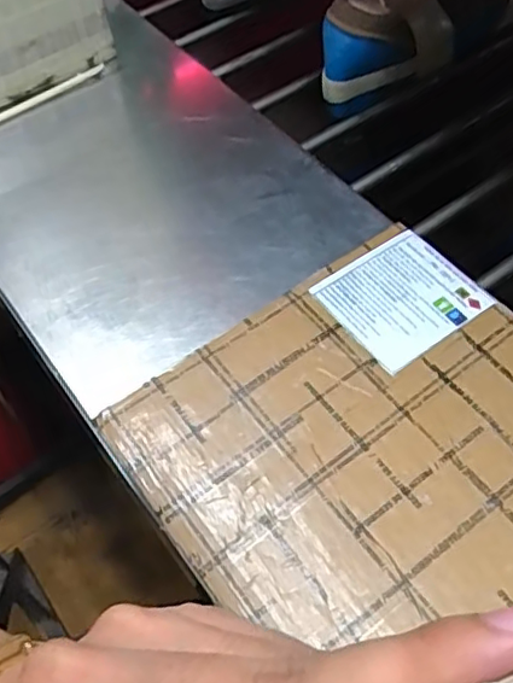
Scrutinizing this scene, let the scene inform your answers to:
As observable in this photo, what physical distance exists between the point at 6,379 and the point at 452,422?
0.810 metres

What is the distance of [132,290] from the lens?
430 mm

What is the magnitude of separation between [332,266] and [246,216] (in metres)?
0.078

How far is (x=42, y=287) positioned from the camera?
0.431 metres

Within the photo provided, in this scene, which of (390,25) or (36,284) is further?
(390,25)

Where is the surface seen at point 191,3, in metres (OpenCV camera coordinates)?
(-0.068, -0.354, 0.701)

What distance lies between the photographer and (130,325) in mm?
415

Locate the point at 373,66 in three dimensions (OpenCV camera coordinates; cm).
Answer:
(9.6, -22.6, 55.3)

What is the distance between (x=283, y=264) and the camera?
43.8 cm

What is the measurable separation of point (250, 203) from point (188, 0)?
0.350m

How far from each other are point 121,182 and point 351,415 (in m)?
0.255

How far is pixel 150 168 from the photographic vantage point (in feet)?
1.651

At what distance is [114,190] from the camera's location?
19.44 inches

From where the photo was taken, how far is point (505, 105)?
0.591m

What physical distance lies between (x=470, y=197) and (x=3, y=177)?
38.3 centimetres

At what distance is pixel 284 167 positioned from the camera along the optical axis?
0.489 meters

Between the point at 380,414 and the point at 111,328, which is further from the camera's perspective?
the point at 111,328

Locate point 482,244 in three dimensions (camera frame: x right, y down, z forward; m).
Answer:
(0.171, -0.074, 0.514)

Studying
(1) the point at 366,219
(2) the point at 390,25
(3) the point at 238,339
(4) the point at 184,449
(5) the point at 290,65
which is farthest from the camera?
(5) the point at 290,65

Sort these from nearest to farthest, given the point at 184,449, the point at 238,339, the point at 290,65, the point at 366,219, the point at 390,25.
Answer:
the point at 184,449 → the point at 238,339 → the point at 366,219 → the point at 390,25 → the point at 290,65

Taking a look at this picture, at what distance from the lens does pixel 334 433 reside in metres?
0.360

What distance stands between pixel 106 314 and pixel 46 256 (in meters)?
0.068

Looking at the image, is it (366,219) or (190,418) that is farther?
(366,219)
